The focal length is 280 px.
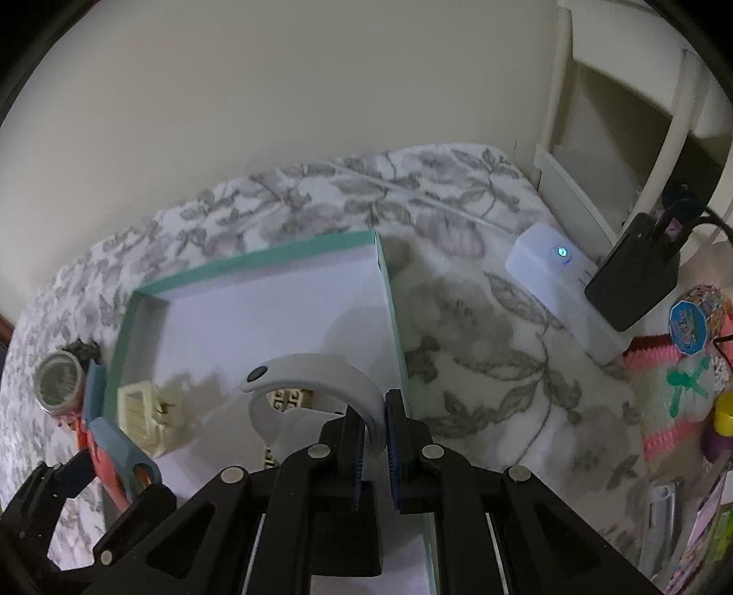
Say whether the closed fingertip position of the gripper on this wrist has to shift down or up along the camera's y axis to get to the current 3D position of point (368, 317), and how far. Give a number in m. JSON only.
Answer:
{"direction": "up", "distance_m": 0.040}

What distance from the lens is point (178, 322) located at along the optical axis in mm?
203

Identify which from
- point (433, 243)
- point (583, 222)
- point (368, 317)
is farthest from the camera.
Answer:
point (583, 222)

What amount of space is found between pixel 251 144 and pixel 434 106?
23.8 centimetres

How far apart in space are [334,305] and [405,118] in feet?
0.877

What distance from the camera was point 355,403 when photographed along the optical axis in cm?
9.6

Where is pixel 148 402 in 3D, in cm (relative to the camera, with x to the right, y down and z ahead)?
(-15.6, 5.6, 14.5)

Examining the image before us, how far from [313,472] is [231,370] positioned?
13.6 cm

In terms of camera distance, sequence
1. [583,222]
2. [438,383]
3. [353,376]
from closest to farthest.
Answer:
[353,376], [438,383], [583,222]

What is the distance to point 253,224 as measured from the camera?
0.836 feet

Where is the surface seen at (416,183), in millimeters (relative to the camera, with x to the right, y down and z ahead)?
(46, -143, 262)

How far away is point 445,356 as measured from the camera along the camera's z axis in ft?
0.569

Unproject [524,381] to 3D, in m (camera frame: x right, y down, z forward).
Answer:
(0.098, 0.038, 0.159)

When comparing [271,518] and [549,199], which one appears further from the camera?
[549,199]

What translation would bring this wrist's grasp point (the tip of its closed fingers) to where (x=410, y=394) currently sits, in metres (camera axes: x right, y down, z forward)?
(0.022, 0.007, 0.035)

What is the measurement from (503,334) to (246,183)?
1.078ft

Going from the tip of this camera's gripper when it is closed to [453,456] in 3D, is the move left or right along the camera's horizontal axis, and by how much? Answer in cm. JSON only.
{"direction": "right", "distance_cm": 2.4}

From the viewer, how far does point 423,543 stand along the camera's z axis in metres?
0.117

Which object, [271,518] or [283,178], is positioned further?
[283,178]

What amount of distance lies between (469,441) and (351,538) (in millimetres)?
86

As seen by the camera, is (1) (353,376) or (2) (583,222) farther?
(2) (583,222)

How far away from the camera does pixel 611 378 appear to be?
0.149 meters

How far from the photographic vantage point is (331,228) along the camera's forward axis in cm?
23.6

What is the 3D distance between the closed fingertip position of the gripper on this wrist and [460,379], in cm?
6.4

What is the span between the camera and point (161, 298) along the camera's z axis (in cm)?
20.9

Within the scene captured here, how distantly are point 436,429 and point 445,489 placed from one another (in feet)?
0.302

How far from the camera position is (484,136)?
0.301 meters
